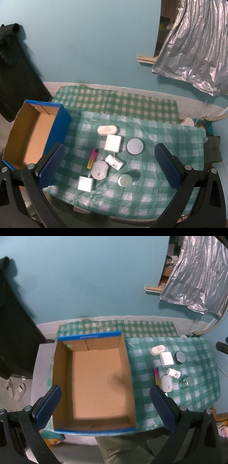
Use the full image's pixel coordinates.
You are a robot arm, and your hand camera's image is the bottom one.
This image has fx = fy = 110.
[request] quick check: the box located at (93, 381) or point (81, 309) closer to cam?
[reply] the box located at (93, 381)
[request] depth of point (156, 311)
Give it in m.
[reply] 0.900 m
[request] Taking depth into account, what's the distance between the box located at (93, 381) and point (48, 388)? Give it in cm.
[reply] 19.1 cm
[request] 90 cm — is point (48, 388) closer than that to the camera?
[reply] yes
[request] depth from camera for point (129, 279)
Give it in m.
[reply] 0.614 m
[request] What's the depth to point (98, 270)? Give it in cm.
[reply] 53.4 cm
